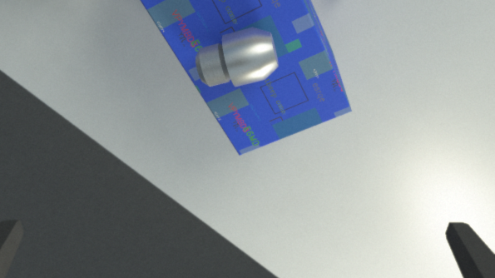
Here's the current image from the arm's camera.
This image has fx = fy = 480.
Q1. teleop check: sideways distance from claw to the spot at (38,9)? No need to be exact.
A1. Estimate: 12 cm left.

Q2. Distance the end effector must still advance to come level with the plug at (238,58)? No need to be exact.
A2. The plug at (238,58): 11 cm.

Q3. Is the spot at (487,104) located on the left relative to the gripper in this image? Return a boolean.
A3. False

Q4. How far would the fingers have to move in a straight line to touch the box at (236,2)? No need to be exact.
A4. About 13 cm.

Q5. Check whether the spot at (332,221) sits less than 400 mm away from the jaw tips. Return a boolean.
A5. True

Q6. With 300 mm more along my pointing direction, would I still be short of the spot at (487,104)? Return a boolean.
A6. False

